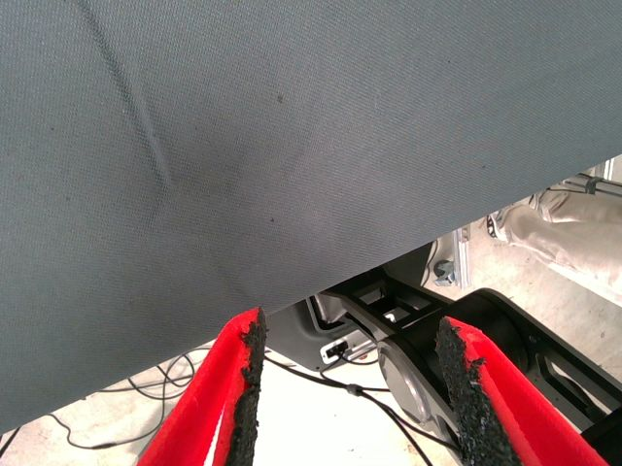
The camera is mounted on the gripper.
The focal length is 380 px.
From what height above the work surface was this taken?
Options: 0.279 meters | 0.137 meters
0.137 meters
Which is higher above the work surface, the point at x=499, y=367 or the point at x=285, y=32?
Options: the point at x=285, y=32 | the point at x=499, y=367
the point at x=499, y=367
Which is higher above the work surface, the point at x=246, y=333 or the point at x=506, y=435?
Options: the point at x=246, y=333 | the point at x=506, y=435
the point at x=506, y=435
